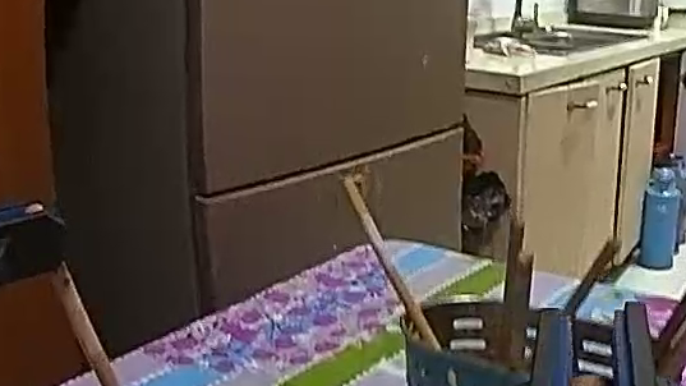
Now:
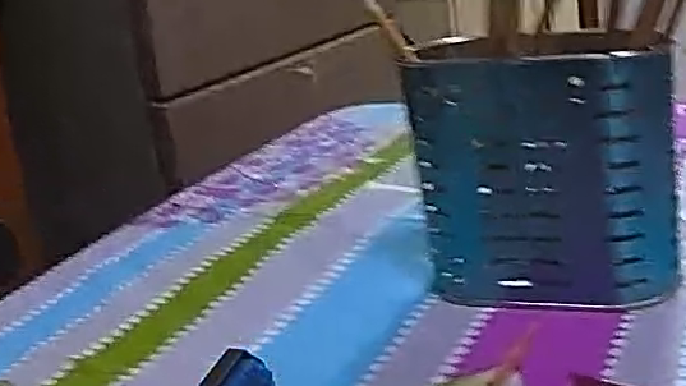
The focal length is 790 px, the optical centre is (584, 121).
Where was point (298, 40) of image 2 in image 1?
[354, 147]
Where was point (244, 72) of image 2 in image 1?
[293, 175]
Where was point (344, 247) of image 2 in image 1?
out of view
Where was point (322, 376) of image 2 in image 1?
out of view
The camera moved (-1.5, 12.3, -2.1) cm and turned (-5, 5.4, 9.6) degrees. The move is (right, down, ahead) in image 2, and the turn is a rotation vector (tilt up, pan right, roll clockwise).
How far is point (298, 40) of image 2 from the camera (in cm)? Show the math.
Match in image 1: (354, 147)
Lens distortion: too large to triangulate
Depth by eye ≈ 108.3 cm
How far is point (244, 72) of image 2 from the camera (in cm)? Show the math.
Match in image 1: (293, 175)
Lens distortion: too large to triangulate
Depth by eye ≈ 97.9 cm
